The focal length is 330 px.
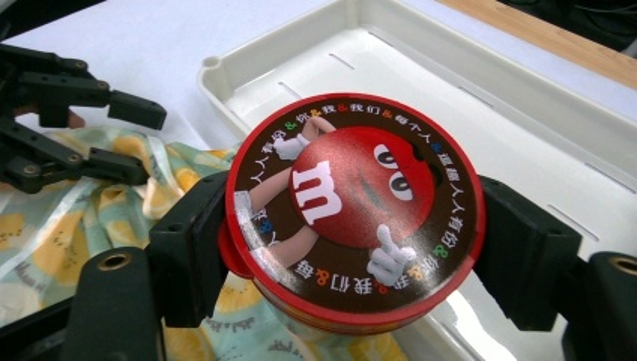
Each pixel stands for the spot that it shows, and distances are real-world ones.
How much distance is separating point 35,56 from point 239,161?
225 millimetres

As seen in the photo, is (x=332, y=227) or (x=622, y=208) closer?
(x=332, y=227)

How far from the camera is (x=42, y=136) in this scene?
196 mm

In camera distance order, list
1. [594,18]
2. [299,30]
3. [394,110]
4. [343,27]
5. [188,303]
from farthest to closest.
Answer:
[594,18] → [343,27] → [299,30] → [394,110] → [188,303]

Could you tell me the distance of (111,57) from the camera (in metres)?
0.341

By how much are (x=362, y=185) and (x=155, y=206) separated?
15.9 cm

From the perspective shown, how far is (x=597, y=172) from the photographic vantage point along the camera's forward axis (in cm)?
23.9

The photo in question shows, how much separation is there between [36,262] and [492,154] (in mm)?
301

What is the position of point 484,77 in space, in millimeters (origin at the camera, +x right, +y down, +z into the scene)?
(144, -90, 279)

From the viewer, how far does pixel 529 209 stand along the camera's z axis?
8.0 cm

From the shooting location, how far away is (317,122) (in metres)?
0.099

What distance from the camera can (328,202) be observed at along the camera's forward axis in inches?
3.37

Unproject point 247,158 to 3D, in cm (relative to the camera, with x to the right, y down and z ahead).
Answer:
(-2.0, -0.6, 9.2)

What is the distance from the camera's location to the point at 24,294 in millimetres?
163

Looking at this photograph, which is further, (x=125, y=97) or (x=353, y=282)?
(x=125, y=97)

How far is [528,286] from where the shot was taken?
0.241 ft

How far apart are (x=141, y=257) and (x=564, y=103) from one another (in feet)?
0.954

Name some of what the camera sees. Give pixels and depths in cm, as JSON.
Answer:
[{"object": "red cartoon lid", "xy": [353, 203], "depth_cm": 8.6}]
